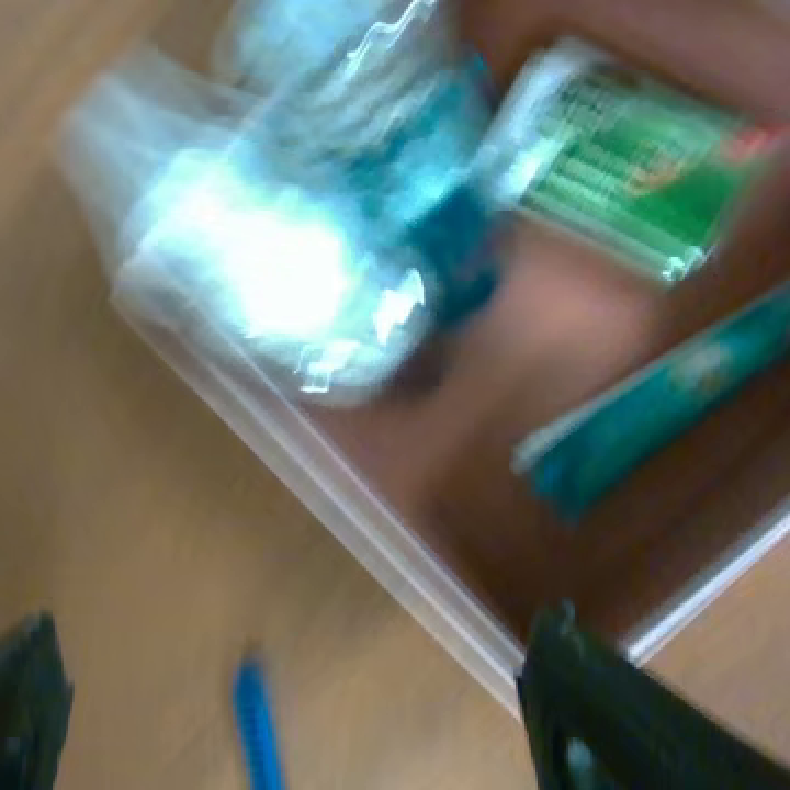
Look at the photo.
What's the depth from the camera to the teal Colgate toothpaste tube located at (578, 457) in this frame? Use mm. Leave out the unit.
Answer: 269
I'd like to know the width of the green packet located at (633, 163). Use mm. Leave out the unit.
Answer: 58
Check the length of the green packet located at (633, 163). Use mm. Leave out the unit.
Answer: 88
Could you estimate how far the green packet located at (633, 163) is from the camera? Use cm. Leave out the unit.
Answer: 25.1
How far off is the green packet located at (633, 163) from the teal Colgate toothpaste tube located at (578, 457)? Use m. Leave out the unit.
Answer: 0.108
